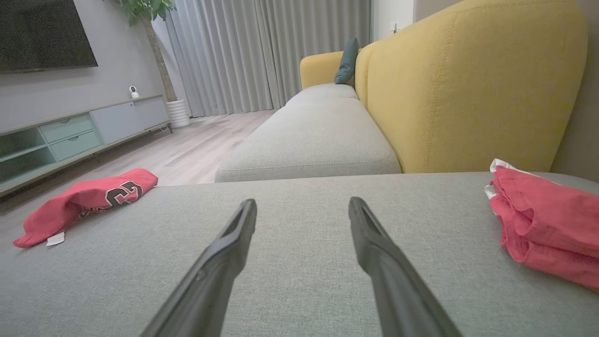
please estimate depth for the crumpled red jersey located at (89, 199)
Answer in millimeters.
Around 417 millimeters
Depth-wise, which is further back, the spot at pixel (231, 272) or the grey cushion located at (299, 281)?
The grey cushion located at (299, 281)
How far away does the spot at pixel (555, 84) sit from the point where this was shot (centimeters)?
Around 41.8 centimeters
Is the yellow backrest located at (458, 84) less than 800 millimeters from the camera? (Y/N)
Y
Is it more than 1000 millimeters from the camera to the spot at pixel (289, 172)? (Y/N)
N
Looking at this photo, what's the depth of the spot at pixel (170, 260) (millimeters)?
Around 293 millimeters
